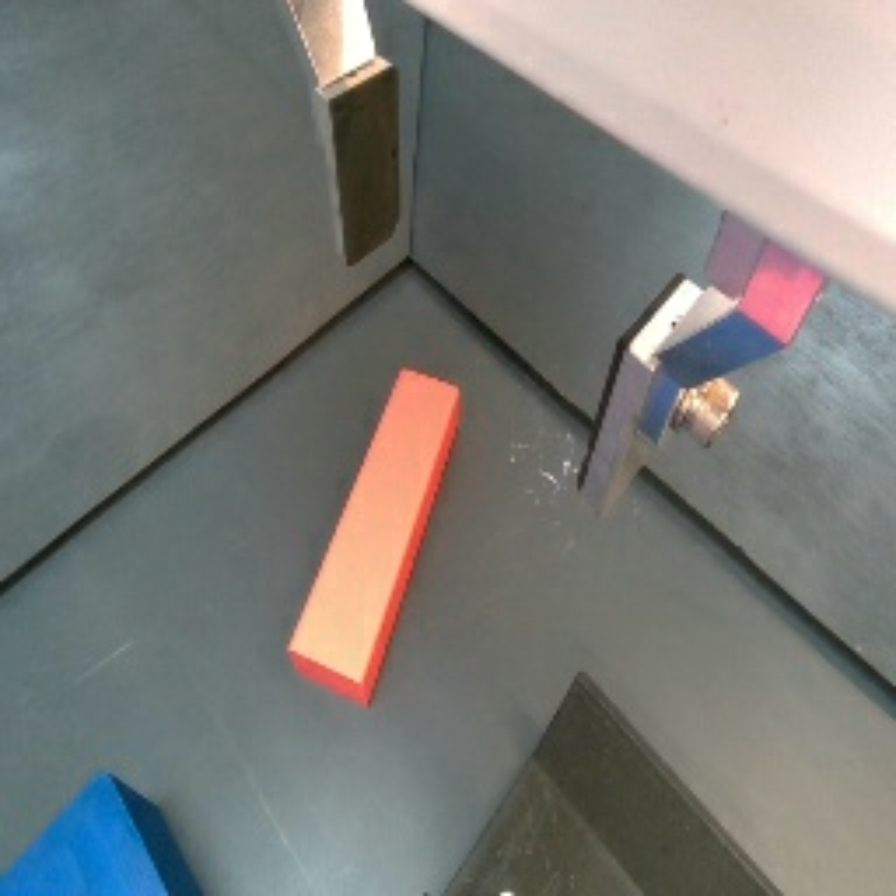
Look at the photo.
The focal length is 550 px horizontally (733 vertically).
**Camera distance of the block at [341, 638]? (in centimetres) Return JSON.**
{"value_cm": 26.7}

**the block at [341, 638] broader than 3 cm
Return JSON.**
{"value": true}

